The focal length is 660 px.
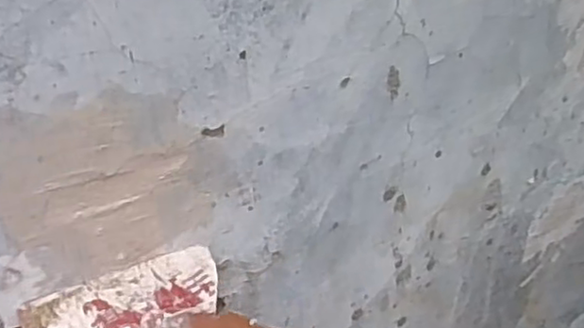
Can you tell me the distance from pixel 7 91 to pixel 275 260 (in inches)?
9.60

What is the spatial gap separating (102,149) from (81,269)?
0.084 metres

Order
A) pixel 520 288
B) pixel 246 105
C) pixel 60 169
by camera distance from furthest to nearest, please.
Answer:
pixel 520 288, pixel 246 105, pixel 60 169

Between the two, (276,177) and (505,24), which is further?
(505,24)

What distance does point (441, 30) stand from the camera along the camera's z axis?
1.642 feet

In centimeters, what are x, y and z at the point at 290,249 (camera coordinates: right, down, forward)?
(-0.1, 6.8, 52.5)

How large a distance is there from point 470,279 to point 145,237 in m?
0.399

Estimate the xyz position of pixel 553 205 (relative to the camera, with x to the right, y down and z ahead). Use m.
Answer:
(0.297, 0.047, 0.730)

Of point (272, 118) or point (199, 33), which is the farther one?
point (272, 118)

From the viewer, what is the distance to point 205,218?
0.459 metres

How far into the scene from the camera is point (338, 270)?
0.572 metres

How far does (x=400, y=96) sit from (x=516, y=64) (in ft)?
0.459

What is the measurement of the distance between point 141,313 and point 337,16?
0.233 meters

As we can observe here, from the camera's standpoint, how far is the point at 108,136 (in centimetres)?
39.3

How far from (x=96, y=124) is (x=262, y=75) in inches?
4.31

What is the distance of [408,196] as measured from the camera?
0.574 metres

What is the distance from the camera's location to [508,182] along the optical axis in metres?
0.657

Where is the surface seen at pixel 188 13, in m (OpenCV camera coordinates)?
(-0.059, -0.087, 0.384)

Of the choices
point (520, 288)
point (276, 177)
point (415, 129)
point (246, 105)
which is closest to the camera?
point (246, 105)

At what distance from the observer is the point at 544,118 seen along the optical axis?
2.111ft

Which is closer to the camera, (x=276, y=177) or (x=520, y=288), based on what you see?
(x=276, y=177)

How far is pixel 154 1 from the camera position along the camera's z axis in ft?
1.211

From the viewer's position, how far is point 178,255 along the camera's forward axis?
0.457 m
